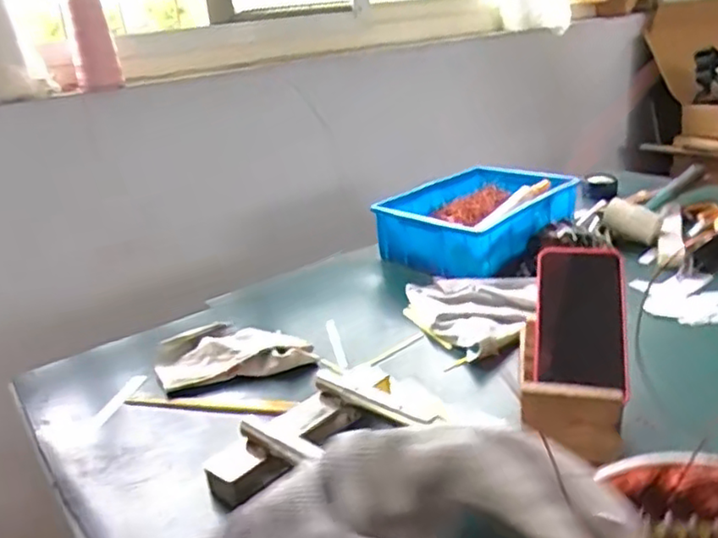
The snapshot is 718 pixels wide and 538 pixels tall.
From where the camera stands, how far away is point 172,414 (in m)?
0.65

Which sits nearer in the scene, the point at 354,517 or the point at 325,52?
the point at 354,517

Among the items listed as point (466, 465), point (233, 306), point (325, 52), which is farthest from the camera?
point (325, 52)

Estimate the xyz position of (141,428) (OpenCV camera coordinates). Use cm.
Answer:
(-21.2, 15.6, 63.3)

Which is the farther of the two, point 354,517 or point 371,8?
point 371,8

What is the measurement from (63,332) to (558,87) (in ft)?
4.71

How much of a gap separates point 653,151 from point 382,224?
122.5cm

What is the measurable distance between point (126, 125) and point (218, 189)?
40.3 centimetres

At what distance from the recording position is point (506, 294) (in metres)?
0.82

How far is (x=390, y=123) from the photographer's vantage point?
1.71 meters

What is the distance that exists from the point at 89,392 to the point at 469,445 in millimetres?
620

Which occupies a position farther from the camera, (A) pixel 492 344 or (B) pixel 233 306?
(B) pixel 233 306

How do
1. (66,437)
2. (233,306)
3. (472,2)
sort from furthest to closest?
1. (472,2)
2. (233,306)
3. (66,437)

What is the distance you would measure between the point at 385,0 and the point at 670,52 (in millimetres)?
935

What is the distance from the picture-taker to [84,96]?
1055 mm

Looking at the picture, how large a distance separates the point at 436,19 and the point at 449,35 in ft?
0.20

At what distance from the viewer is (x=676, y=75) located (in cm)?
196.9

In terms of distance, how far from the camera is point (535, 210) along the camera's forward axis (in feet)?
3.12

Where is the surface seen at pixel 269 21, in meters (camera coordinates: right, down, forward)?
(-0.185, -0.511, 1.346)

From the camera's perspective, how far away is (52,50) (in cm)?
103.6

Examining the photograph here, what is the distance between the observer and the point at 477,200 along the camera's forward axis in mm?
1019

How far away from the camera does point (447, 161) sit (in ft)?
6.19

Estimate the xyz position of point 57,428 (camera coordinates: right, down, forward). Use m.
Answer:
(-0.302, 0.160, 0.649)
